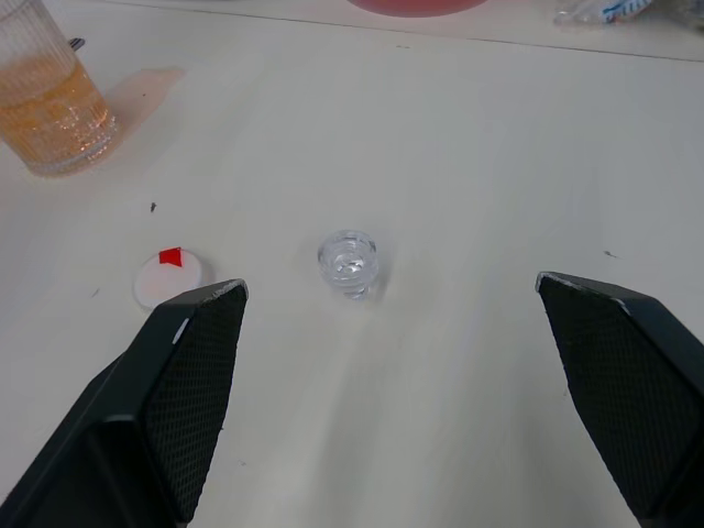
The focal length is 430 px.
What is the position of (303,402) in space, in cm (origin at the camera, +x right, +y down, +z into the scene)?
(-2.1, 6.2, 18.8)

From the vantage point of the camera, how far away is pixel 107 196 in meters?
0.278

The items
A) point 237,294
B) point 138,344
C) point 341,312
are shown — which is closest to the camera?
point 138,344

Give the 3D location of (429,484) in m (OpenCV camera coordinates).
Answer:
(0.030, 0.086, 0.164)

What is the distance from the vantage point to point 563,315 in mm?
91

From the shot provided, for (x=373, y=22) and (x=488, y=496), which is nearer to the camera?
(x=488, y=496)

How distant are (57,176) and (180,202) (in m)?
0.101

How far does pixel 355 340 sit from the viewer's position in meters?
0.202

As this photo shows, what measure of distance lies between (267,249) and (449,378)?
0.117 m

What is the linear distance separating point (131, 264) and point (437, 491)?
19.4 cm

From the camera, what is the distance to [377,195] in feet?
0.826

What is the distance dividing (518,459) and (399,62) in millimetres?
285

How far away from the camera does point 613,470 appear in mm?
75

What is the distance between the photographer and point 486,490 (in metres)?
0.158

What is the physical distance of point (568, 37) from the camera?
0.326m

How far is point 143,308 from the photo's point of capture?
221 millimetres

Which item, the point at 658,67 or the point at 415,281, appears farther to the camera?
the point at 658,67

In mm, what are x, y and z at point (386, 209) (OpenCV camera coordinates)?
(20, -29, 245)

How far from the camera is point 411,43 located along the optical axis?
0.345 metres

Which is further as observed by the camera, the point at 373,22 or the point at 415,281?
the point at 373,22

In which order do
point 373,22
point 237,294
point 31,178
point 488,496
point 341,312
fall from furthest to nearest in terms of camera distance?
point 373,22 → point 31,178 → point 341,312 → point 488,496 → point 237,294

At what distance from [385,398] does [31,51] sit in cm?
26.9

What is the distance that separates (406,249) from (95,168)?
8.82 inches
